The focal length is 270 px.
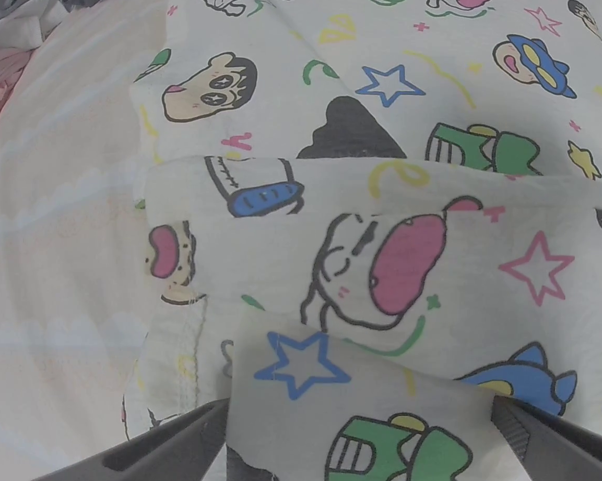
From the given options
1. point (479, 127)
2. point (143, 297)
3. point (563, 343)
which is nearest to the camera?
point (563, 343)

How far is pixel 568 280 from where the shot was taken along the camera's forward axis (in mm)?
56

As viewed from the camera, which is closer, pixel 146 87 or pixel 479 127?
pixel 479 127

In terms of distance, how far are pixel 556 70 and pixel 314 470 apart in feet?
0.712

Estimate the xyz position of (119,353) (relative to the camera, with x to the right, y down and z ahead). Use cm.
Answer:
(-8.6, 4.8, 11.0)

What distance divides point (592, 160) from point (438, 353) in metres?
0.119

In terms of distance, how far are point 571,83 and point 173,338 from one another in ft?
0.737

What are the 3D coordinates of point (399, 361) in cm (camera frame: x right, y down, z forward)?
(2.7, 3.4, 6.8)

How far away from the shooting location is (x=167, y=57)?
135 millimetres

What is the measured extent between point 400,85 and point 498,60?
2.30 inches

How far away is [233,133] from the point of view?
107 millimetres

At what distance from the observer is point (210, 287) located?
0.298ft

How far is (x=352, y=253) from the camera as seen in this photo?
3.03 inches

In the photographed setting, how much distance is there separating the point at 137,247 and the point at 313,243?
89 mm

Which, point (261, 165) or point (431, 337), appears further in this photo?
point (261, 165)

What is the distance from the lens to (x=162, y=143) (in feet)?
0.372

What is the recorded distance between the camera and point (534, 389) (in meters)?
0.056

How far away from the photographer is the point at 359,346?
0.073 meters

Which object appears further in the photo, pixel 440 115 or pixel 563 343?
pixel 440 115

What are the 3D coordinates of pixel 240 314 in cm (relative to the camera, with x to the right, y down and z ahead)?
(-2.0, 2.3, 8.5)

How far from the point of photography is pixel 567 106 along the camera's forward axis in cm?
8.7

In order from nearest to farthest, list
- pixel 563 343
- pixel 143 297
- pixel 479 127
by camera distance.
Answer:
pixel 563 343 < pixel 479 127 < pixel 143 297

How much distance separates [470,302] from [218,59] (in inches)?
5.90
